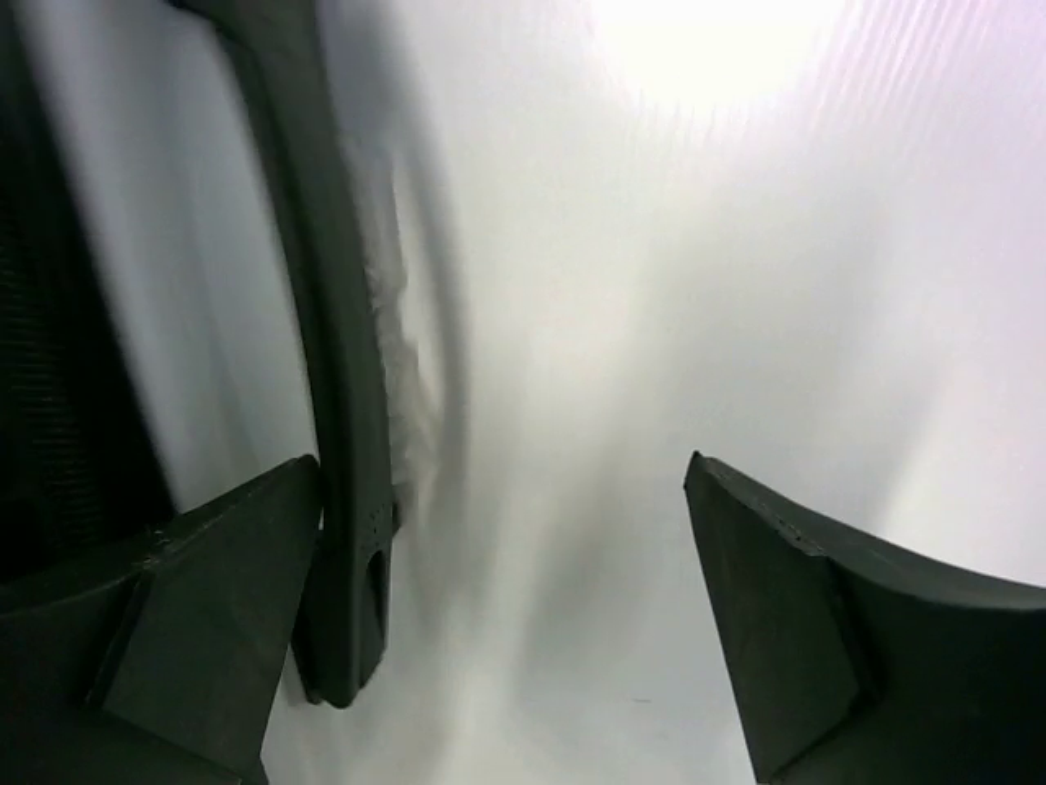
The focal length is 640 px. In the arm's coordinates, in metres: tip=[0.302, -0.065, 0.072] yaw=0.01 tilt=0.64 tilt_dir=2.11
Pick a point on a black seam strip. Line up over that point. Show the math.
Black seam strip: at (335, 327)
Spot straight below the gripper: (580, 386)
Offset right in the picture ≈ -0.028 m
Offset up in the picture ≈ 0.036 m
Picture right, in the arm's axes = (cos(yaw), sin(yaw)) = (cos(0.01), sin(0.01)) = (1.000, 0.010)
Picture up, in the arm's axes = (-sin(yaw), cos(yaw)) = (-0.010, 1.000)
Move = offset right × picture right + offset up × picture up = -0.028 × (1.000, 0.010) + 0.036 × (-0.010, 1.000) = (-0.028, 0.036) m
New position = tip + move = (0.302, -0.065) + (-0.028, 0.036) = (0.274, -0.029) m
Distance to move = √((-0.028)² + 0.036²) = 0.046 m
Already lined up (within 0.02 m)? 0.046 ≥ 0.02, so no
